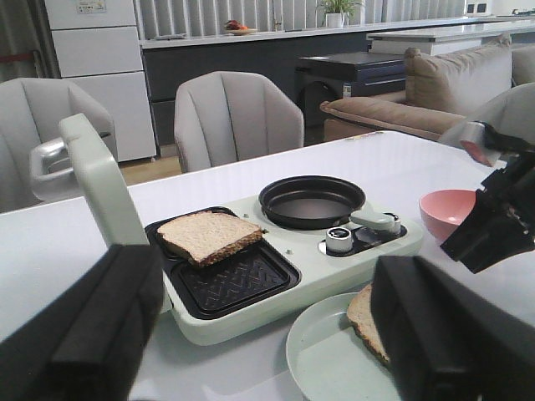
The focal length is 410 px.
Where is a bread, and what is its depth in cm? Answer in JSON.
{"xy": [205, 237], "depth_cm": 54.6}
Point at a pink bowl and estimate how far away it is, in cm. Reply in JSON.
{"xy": [445, 209], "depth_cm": 67.5}
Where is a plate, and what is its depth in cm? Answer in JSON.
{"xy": [331, 365], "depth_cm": 42.3}
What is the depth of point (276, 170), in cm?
96.8
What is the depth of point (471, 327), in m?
0.078
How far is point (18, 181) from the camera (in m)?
1.520
